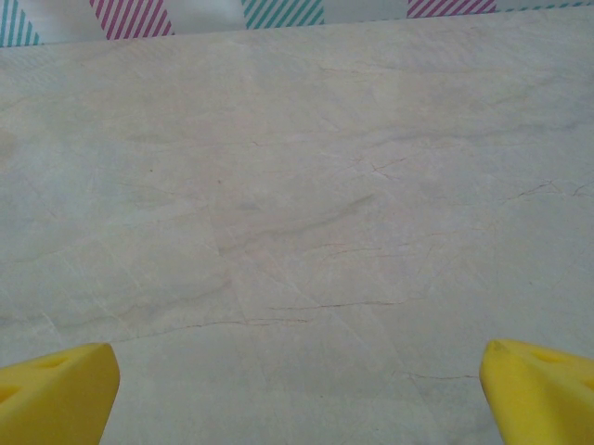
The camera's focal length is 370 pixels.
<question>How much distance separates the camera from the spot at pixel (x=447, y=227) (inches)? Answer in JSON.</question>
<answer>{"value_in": 7.7}</answer>
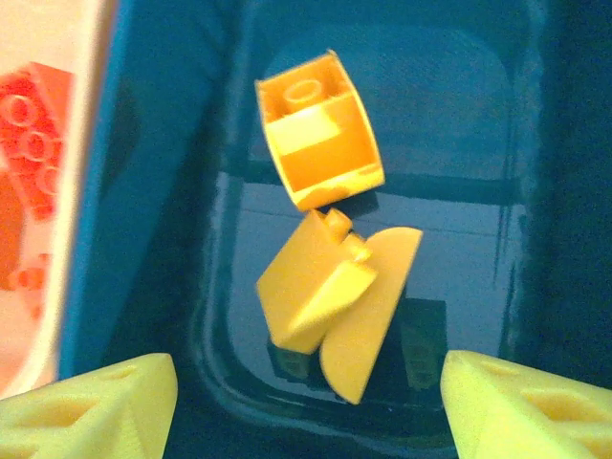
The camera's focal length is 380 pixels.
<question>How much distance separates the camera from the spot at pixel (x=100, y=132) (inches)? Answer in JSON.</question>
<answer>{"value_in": 4.6}</answer>
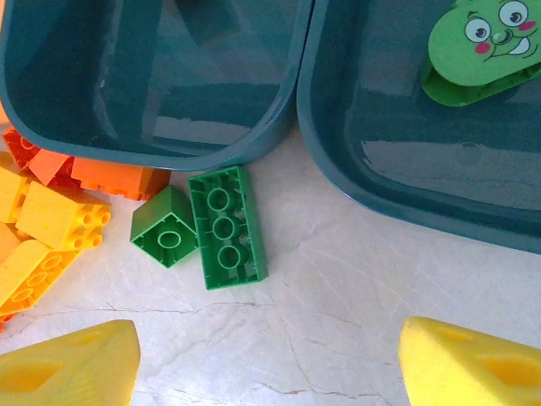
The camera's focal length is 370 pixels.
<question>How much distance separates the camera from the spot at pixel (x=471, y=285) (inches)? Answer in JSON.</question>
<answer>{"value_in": 7.5}</answer>
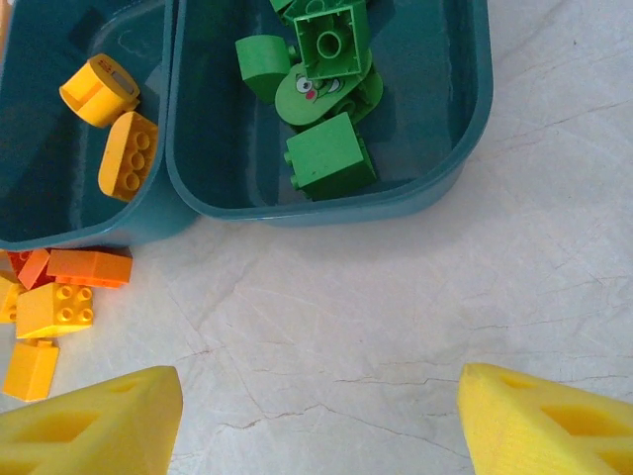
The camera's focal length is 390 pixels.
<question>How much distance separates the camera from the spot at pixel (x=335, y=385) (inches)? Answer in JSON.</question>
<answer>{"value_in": 8.5}</answer>
